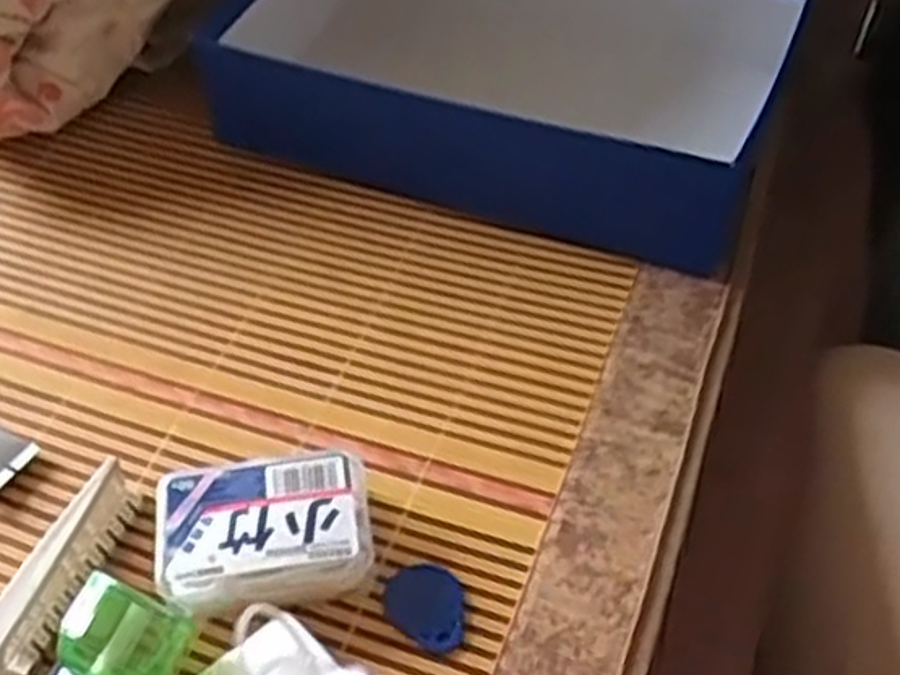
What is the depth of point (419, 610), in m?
0.428
